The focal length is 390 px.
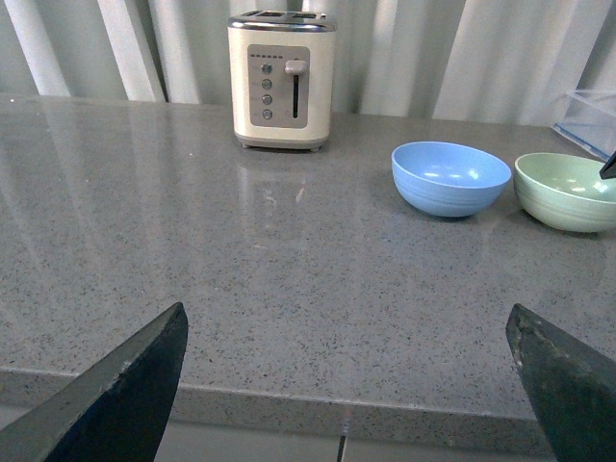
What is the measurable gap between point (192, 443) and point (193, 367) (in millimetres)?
55

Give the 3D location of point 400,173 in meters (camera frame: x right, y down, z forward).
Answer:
(0.101, -0.068, 0.417)

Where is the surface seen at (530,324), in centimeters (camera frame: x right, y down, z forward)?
(5.3, 2.1, 9.1)

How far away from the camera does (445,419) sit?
0.236 meters

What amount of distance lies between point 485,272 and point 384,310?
0.117 metres

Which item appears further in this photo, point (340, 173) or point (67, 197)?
point (340, 173)

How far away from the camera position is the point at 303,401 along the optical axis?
240mm

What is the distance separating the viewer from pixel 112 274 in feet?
1.099

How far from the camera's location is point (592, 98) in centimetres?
73.7

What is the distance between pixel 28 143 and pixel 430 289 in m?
0.650

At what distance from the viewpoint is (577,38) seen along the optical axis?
0.694 meters

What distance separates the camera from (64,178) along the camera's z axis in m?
0.502

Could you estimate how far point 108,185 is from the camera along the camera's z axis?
48.9 cm

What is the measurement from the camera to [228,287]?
1.069 ft

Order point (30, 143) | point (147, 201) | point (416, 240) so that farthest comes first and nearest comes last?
1. point (30, 143)
2. point (147, 201)
3. point (416, 240)

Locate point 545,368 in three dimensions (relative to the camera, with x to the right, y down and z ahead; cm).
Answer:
(5.3, 3.0, 8.6)

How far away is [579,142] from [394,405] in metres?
0.693

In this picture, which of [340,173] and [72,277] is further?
[340,173]

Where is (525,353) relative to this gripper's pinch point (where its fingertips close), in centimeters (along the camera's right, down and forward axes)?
(4.4, 0.7, -0.9)

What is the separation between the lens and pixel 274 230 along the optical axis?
16.00 inches

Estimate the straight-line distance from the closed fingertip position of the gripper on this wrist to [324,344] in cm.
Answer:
18.3

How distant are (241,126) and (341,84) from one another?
30.9 centimetres

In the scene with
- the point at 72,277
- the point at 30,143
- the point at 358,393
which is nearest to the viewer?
the point at 358,393

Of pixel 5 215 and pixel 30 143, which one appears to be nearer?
pixel 5 215

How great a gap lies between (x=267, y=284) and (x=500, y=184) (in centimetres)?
25.6

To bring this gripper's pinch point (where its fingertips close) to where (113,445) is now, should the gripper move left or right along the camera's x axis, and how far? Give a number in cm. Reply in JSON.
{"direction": "left", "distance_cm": 4.4}

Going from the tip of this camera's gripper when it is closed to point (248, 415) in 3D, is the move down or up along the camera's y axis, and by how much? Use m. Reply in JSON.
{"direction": "down", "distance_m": 0.096}
